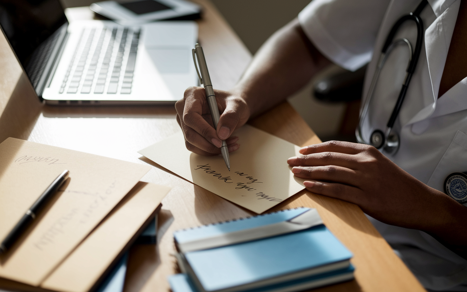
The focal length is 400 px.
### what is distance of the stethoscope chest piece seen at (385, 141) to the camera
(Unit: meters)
I'd estimate 0.484 metres.

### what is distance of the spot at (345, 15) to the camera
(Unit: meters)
I'd estimate 0.573 metres.

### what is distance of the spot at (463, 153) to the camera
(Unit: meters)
I'd estimate 0.418 metres.

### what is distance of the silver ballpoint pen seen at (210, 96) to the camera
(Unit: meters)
I'd estimate 0.415 metres.

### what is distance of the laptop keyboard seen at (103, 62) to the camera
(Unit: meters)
I'd estimate 0.525 metres.

